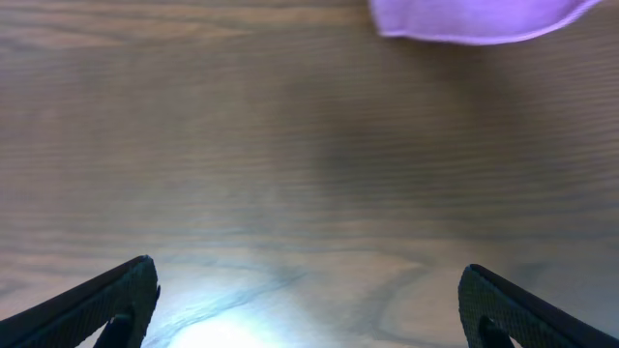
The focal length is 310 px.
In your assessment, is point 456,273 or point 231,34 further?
point 231,34

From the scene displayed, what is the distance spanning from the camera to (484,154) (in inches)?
8.53

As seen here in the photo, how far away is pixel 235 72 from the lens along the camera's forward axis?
0.236 m

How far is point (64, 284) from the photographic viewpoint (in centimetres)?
21.5

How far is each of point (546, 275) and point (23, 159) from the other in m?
0.376

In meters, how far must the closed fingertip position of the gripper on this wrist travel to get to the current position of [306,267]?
0.118

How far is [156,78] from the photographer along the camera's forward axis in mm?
239

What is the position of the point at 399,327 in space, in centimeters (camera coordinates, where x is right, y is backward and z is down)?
(6.0, -19.9, 9.9)

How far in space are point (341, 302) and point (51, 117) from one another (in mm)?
254

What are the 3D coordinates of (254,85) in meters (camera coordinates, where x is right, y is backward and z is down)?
(-0.039, -0.234, -0.065)

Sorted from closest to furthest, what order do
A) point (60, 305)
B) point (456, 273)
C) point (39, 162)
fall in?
point (60, 305), point (456, 273), point (39, 162)

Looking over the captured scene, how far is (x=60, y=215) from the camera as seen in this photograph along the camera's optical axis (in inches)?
8.80

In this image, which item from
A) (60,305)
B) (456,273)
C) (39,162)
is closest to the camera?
(60,305)

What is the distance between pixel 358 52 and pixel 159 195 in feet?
0.588

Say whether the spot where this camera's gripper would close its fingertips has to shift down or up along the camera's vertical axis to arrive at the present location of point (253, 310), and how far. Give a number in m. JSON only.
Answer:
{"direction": "down", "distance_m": 0.056}

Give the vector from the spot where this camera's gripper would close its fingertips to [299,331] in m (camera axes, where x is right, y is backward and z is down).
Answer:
(-0.005, -0.107, 0.068)

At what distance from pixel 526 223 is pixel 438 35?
14.1 cm

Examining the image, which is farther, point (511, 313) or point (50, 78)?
point (50, 78)

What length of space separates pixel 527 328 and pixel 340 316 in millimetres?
149

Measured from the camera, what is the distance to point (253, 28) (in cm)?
24.2

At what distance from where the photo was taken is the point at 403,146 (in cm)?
22.0

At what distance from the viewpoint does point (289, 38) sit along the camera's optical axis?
0.239 metres

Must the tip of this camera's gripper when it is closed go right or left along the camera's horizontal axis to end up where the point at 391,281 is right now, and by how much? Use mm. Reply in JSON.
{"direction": "right", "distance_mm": 55}

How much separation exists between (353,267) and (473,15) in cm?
19.3

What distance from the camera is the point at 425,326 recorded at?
0.652 ft

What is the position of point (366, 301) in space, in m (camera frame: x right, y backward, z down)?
(0.039, -0.203, 0.084)
